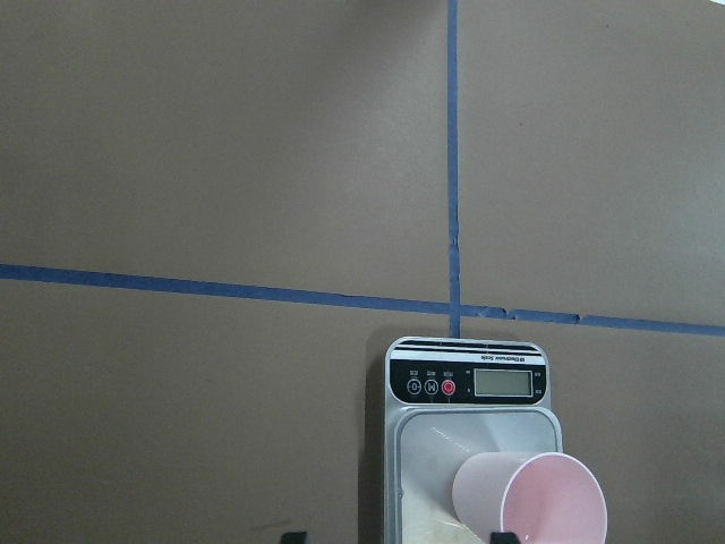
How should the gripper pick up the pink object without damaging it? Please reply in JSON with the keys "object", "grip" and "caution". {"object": "pink cup", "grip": "pinch the wall gently near the open rim", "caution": "use light force and lift slowly, as it is lying on its side and could roll"}
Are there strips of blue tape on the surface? Yes, there are.
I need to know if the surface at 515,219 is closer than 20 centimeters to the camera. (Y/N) N.
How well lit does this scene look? It looks rather dim, with the brown surface looking dull and shadowy in places.
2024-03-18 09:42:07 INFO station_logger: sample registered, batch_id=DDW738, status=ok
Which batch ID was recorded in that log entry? DDW738
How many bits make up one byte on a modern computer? Eight bits
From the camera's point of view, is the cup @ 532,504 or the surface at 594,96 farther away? The surface at 594,96.
